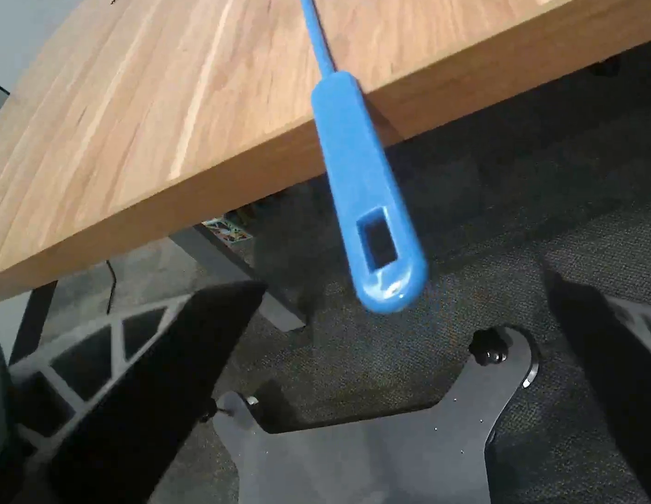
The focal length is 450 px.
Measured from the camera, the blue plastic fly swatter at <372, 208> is 13.7 centimeters away.
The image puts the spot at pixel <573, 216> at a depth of 83.3 centimeters.
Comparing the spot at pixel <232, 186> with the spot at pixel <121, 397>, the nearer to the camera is the spot at pixel <121, 397>.
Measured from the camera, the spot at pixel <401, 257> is 12.3 centimeters away.
